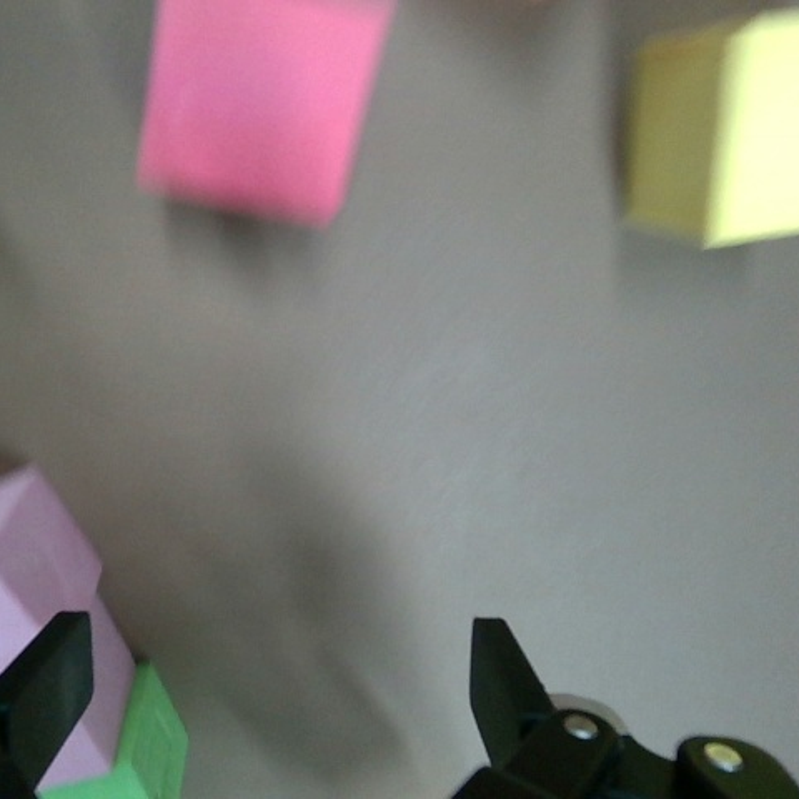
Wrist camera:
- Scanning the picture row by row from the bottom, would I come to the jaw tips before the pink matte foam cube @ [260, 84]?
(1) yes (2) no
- 1
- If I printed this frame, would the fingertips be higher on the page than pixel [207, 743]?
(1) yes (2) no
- 1
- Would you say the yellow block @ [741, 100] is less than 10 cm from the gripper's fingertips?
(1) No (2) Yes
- 1
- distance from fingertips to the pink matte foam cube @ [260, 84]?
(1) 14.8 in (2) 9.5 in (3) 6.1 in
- 3
